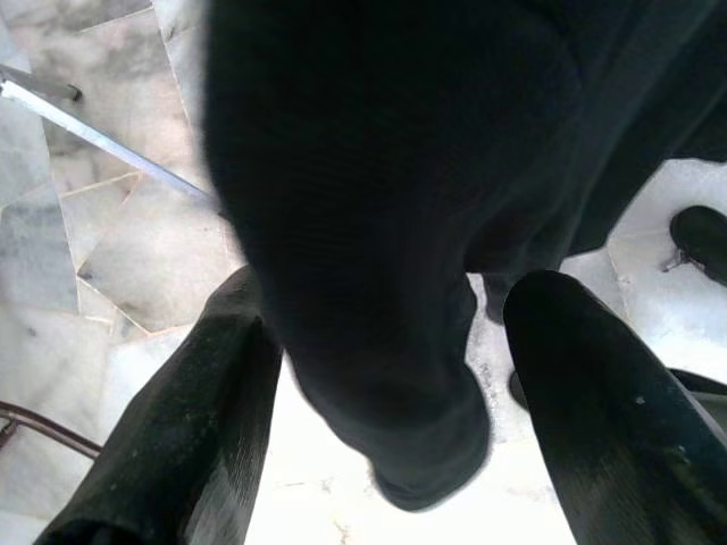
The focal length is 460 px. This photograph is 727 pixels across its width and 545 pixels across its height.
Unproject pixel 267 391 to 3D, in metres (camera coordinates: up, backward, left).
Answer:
(-0.019, -0.075, 0.015)

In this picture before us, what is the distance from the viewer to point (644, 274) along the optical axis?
623 millimetres

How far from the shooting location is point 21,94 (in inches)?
22.27

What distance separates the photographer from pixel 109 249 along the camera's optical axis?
0.846 meters

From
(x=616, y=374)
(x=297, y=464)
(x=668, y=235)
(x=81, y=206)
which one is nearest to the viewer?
(x=616, y=374)

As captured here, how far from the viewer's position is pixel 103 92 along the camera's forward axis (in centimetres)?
90.5

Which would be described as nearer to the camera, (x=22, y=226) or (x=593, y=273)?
(x=593, y=273)

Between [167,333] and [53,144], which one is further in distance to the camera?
[53,144]

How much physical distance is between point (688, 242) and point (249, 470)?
2.285ft

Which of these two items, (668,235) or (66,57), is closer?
(668,235)

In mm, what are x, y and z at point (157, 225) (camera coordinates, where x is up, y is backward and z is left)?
(95, -828, 367)

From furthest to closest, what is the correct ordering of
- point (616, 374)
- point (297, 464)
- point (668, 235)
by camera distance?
point (297, 464) > point (668, 235) > point (616, 374)

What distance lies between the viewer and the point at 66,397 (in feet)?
2.738

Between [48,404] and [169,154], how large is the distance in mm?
512

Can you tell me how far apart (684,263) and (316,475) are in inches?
23.87

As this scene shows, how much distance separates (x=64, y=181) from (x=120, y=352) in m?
0.365

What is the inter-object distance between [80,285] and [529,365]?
3.110 feet

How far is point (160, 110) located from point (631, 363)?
959 millimetres

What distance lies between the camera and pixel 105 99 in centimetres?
90.2

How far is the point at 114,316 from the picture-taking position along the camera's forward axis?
0.828 meters

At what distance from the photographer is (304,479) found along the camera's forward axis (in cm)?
70.9

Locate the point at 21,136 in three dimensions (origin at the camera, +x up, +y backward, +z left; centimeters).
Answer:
(29.0, -93.3, 69.4)

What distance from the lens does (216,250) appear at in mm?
792
